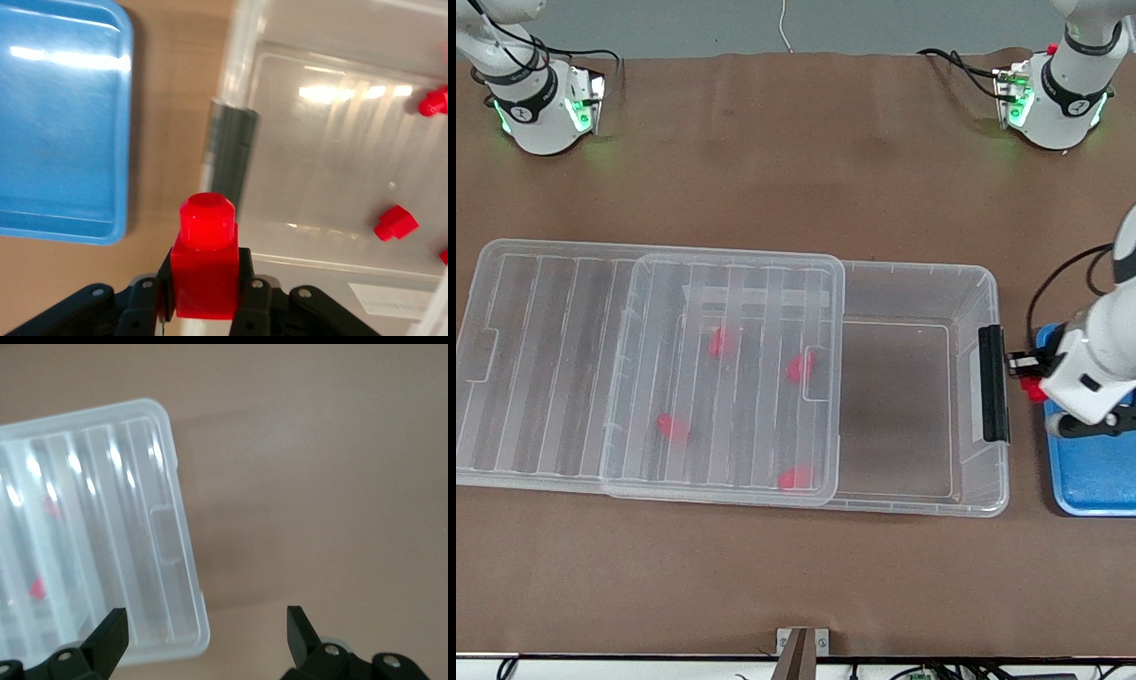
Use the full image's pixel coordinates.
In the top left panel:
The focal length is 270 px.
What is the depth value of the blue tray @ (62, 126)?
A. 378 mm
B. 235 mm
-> A. 378 mm
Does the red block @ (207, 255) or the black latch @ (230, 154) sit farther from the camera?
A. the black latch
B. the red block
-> A. the black latch
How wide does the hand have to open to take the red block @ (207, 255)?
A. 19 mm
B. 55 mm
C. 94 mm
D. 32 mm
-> D. 32 mm
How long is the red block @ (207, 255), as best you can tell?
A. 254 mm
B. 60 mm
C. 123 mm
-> B. 60 mm
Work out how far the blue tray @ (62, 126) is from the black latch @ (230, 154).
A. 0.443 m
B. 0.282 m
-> B. 0.282 m
